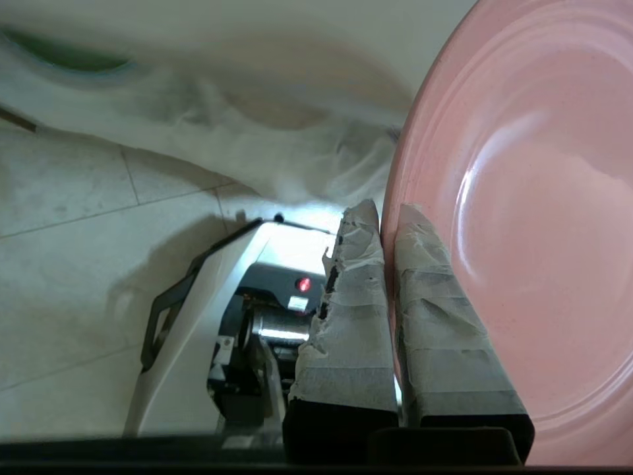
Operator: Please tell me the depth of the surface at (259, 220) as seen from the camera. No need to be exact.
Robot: That's 93 cm.
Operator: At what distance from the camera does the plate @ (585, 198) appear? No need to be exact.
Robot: The plate @ (585, 198) sits about 17 cm away.
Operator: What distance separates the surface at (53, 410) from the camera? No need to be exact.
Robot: Its depth is about 107 cm.
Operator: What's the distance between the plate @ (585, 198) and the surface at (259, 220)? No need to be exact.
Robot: The distance is about 80 cm.
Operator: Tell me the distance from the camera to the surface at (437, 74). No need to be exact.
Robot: The surface at (437, 74) sits about 13 cm away.
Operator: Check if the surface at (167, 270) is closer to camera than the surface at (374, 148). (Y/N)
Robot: N
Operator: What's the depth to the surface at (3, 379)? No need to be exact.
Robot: Maybe 103 cm.
